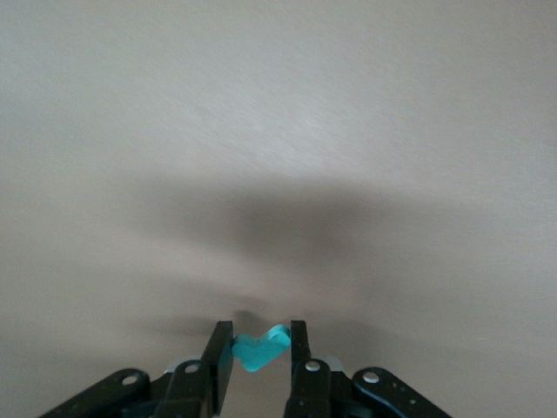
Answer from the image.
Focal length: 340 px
The camera sees the surface at (117, 288) at a depth of 18 centimetres.
Along the camera's viewing axis, the surface at (248, 185) is 17 centimetres out.
The depth of the surface at (337, 119) is 16 centimetres.
The estimated depth of the surface at (290, 183) from the camera is 17 centimetres.
The camera is separated from the surface at (534, 191) by 17 centimetres.
Looking through the camera, the surface at (234, 229) is about 17 centimetres away.
Along the camera's viewing axis, the surface at (405, 178) is 17 centimetres out.
